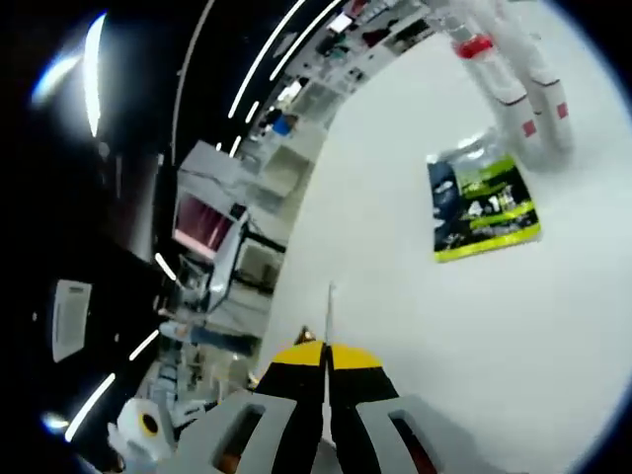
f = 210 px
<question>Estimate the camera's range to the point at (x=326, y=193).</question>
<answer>About 513 millimeters.</answer>
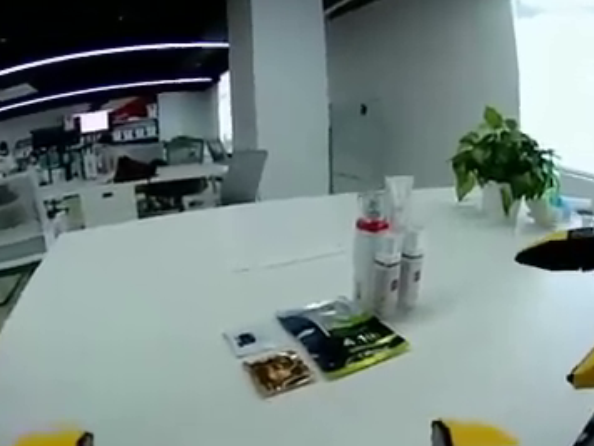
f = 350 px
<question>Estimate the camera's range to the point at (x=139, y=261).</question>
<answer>About 695 millimeters.</answer>
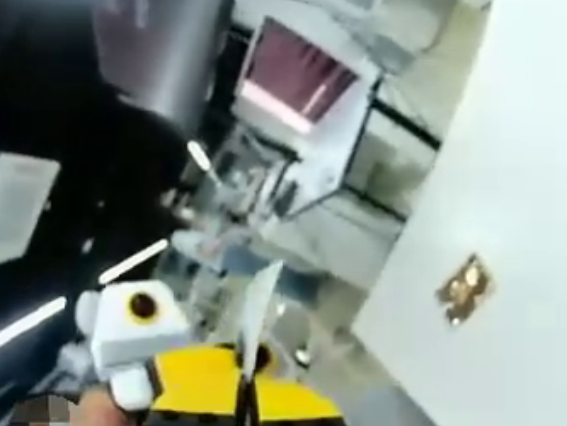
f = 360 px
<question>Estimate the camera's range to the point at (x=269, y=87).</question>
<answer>About 817 millimeters.</answer>
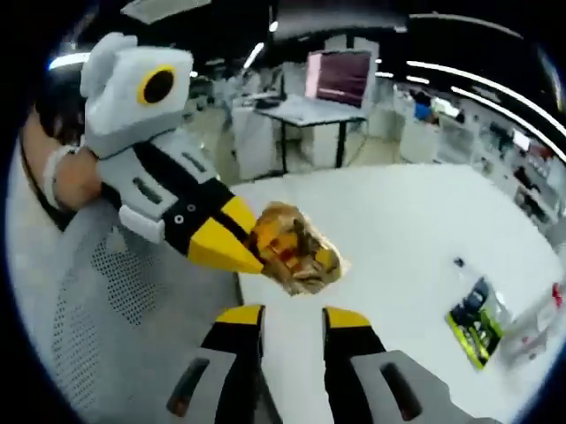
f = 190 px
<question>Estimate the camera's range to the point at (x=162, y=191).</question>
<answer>About 91 millimeters.</answer>
